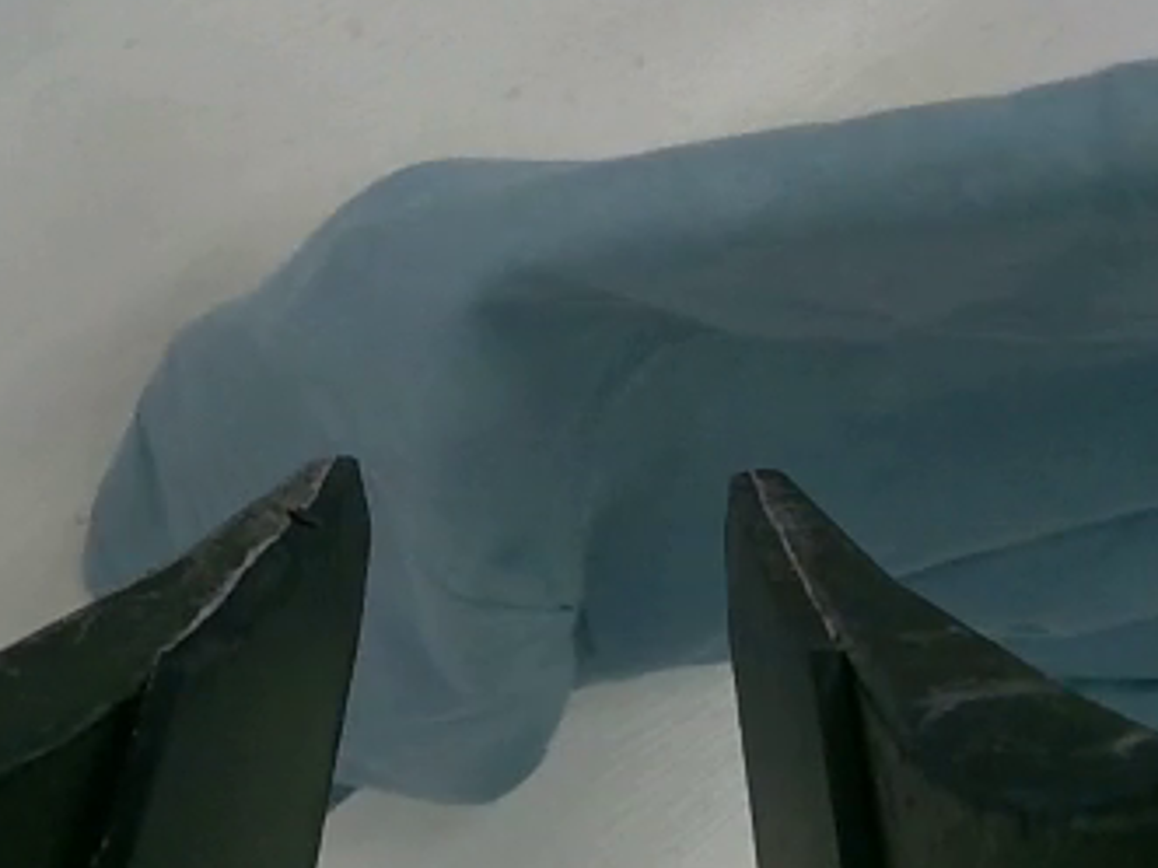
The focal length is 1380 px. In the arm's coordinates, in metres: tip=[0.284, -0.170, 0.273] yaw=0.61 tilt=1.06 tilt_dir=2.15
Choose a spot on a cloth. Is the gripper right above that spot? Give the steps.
Cloth: at (939, 292)
Going straight down, the gripper lands at: (532, 527)
Offset right in the picture ~ 0.054 m
Offset up in the picture ~ 0.030 m
Picture right, in the arm's axes = (cos(yaw), sin(yaw)) = (cos(0.61), sin(0.61)) = (0.820, 0.573)
Picture up, in the arm's axes = (-sin(yaw), cos(yaw)) = (-0.573, 0.820)
Move = offset right * picture right + offset up * picture up = 0.054 * (0.820, 0.573) + 0.030 * (-0.573, 0.820) = (0.027, 0.056) m
Target = tip + move = (0.284, -0.170) + (0.027, 0.056) = (0.311, -0.114) m
Length of the move = sqrt(0.027**2 + 0.056**2) = 0.062 m
Lined up (within 0.02 m)? 0.062 >= 0.02, so no
